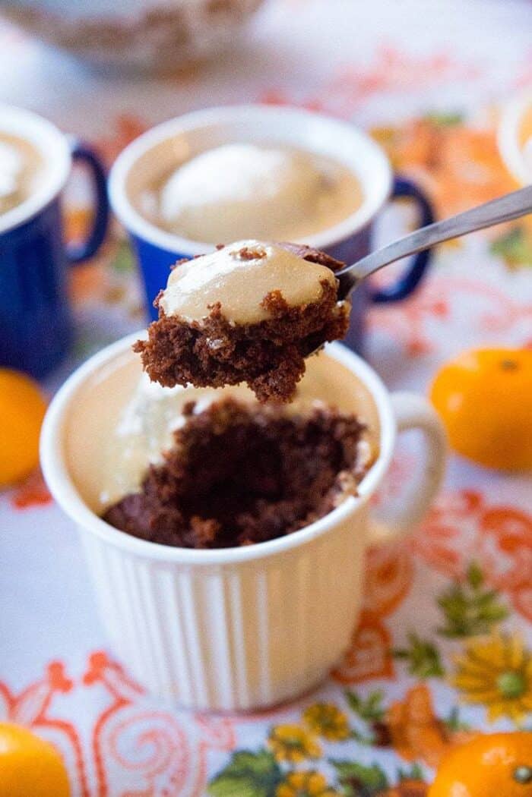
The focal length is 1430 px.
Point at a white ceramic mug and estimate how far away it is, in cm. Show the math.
Pixel: (245, 587)
Edge pixels: (98, 600), (426, 508)
Span in the image = √((426 - 98)² + (600 - 508)²) = 341 px
Real span ≈ 9.2 cm
Distance = focal length × real span / span in the image = 1430 × 9.2 / 341 = 38.6 cm
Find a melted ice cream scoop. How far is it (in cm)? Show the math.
Pixel: (256, 194)
Edge pixels: (159, 200), (358, 190)
Span in the image = √((358 - 159)² + (200 - 190)²) = 199 px
Real span ≈ 6.7 cm
Distance = focal length × real span / span in the image = 1430 × 6.7 / 199 = 48.1 cm
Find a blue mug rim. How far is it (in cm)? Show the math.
Pixel: (226, 118)
Edge pixels: (109, 180), (391, 165)
Span in the image = √((391 - 109)² + (180 - 165)²) = 282 px
Real span ≈ 9.7 cm
Distance = focal length × real span / span in the image = 1430 × 9.7 / 282 = 49.2 cm
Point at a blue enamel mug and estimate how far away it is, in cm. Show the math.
Pixel: (264, 131)
Edge pixels: (114, 168), (432, 218)
Span in the image = √((432 - 114)² + (218 - 168)²) = 322 px
Real span ≈ 11.4 cm
Distance = focal length × real span / span in the image = 1430 × 11.4 / 322 = 50.6 cm
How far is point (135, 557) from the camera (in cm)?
36.8
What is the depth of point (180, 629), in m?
0.38
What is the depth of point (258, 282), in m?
0.34
